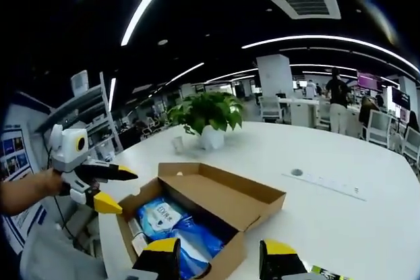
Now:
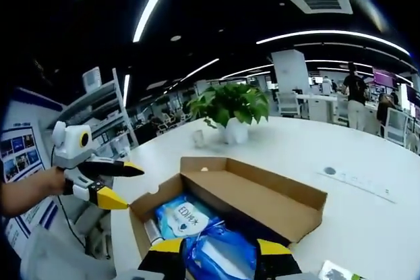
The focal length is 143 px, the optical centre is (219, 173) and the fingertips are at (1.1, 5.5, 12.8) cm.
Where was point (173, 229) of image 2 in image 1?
[152, 225]
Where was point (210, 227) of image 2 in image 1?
[180, 221]
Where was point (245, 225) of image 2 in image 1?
[207, 219]
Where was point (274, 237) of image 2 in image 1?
[227, 228]
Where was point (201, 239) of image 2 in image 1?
[173, 232]
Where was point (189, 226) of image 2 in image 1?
[165, 222]
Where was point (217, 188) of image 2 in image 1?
[188, 190]
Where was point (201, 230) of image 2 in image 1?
[173, 224]
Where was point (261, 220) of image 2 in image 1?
[219, 215]
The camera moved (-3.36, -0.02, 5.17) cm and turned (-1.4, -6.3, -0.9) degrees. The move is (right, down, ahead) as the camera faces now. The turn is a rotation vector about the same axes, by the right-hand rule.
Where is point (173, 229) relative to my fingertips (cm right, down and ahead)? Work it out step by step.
In image 1: (152, 225)
Lens distortion: too large to triangulate
Depth by eye ≈ 26.2 cm
Right of the camera ≈ -9.2 cm
Down from the camera ≈ 11.2 cm
From the fingertips = (right, down, depth) - fingertips = (-9.2, 11.2, 26.2) - (1.1, 5.5, 12.8) = (-10.3, 5.7, 13.4) cm
Would the fingertips close on that exact spot? no
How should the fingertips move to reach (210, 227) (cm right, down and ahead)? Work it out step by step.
In image 1: (180, 221)
Lens distortion: too large to triangulate
Depth by eye ≈ 22.7 cm
Right of the camera ≈ -1.5 cm
Down from the camera ≈ 9.0 cm
From the fingertips = (right, down, depth) - fingertips = (-1.5, 9.0, 22.7) - (1.1, 5.5, 12.8) = (-2.6, 3.5, 9.9) cm
Would the fingertips close on that exact spot? no
